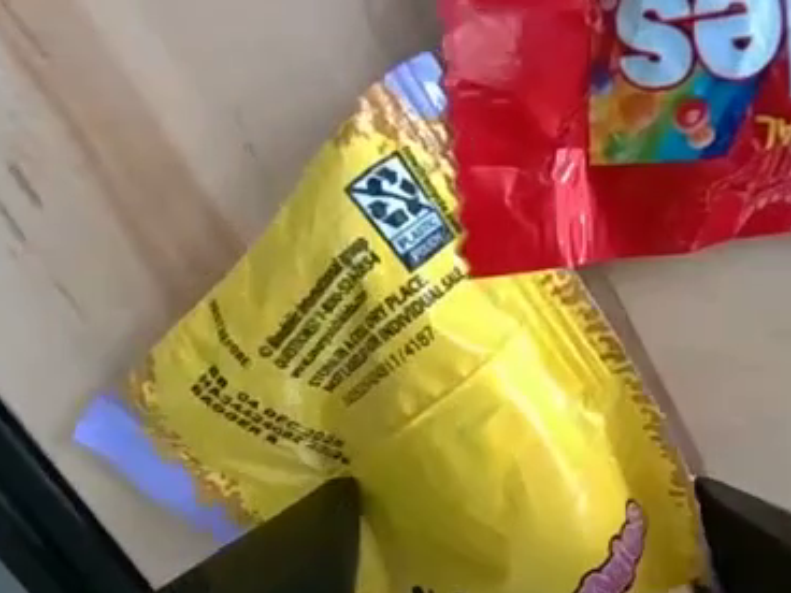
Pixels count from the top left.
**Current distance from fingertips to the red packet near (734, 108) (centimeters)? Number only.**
6.2

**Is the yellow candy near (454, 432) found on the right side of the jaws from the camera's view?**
no

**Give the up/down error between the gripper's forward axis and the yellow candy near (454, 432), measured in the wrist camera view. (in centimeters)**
2.1 up

